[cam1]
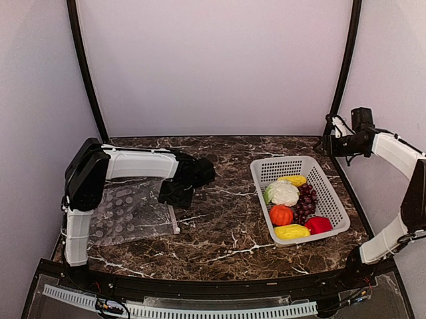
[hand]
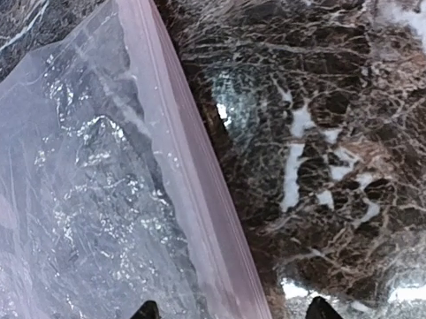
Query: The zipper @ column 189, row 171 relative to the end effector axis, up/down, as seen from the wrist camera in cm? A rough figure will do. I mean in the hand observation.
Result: 3 centimeters up
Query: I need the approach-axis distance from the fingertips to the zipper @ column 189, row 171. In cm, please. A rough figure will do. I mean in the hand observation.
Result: About 5 centimeters
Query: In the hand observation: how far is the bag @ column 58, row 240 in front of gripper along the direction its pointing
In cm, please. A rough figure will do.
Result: About 6 centimeters
